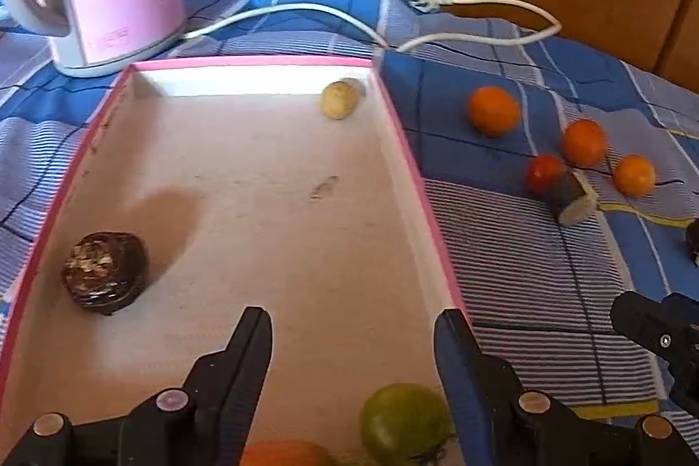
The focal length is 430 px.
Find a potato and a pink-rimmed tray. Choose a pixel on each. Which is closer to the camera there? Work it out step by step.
Potato: at (343, 99), depth ≈ 28.9 cm
Pink-rimmed tray: at (418, 202), depth ≈ 21.5 cm
Comparison: 21.5 < 28.9
Closer to the camera: pink-rimmed tray
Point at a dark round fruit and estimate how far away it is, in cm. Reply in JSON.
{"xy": [102, 271], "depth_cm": 16.4}
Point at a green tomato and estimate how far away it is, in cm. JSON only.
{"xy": [401, 425], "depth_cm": 13.2}
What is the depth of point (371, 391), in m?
0.167
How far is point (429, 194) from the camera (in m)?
0.264
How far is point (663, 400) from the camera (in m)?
0.169
